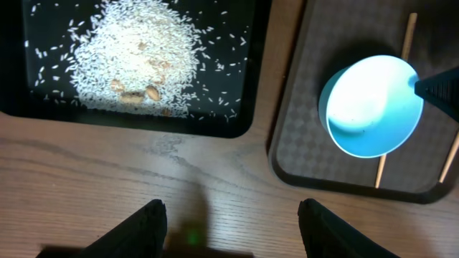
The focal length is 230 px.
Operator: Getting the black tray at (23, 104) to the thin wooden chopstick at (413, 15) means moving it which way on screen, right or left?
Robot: right
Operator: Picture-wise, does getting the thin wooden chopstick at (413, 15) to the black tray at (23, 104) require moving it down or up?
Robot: down
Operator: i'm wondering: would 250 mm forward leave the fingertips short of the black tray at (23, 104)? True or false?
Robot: false
